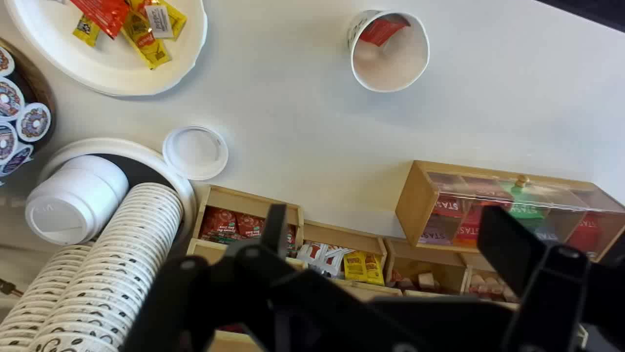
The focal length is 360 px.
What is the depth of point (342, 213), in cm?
64.0
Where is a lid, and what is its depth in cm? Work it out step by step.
Pixel: (194, 144)
Edges: (165, 138), (224, 166)
Span in pixels = sqrt((224 - 165)^2 + (166 - 138)^2) = 65 px
Physical span: about 9.1 cm
Depth = focal length * physical span / span in pixels = 360 * 9.1 / 65 = 50.4 cm
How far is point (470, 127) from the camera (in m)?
0.57
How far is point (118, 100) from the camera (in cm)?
50.0
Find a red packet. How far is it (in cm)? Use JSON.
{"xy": [381, 30], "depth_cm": 43.5}
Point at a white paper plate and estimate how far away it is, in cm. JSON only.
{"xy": [107, 66], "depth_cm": 47.0}
